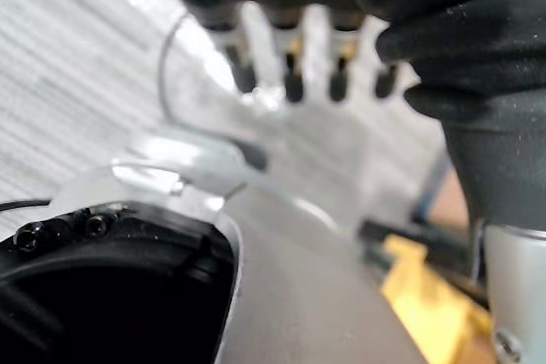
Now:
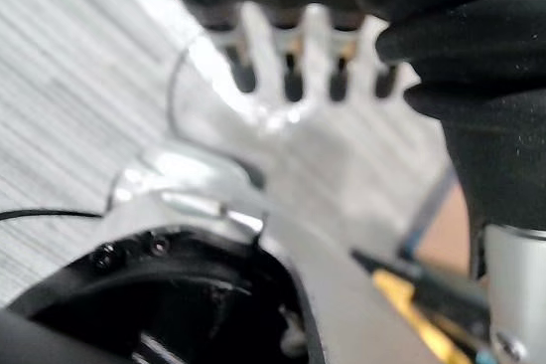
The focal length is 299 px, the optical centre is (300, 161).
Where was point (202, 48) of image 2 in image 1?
[189, 32]
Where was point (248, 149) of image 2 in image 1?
[247, 129]
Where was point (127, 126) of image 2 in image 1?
[122, 118]
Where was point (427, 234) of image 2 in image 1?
[439, 197]
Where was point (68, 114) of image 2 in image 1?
[61, 112]
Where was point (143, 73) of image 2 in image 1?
[130, 62]
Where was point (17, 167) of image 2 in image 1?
[19, 169]
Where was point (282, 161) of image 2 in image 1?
[283, 138]
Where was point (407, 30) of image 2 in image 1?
on the gripper
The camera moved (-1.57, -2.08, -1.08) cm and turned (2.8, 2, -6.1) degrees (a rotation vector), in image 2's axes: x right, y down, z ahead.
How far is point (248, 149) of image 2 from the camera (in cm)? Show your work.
In image 1: (247, 129)
Lens distortion: small
With the camera's turn undone = (247, 129) rotated by (-2.8, -2, 6.1) degrees = (239, 138)
Shift in y = 138 - 149 = -11 px
Pixels from centre = 138 - 161 = -23 px
Depth = (focal length * move down - pixels from centre * move ahead) / shift = (299 * (-2.08) - (-23) * (-1.08)) / (-11) = (-621.92 - 24.84) / (-11) = -646.76 / (-11) = 58.8 cm
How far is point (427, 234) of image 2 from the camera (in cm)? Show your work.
In image 1: (439, 197)
Lens distortion: small
With the camera's turn undone = (439, 197) rotated by (-2.8, -2, 6.1) degrees = (422, 225)
Shift in y = 225 - 234 = -9 px, too small to triangulate
Depth: about 67.3 cm
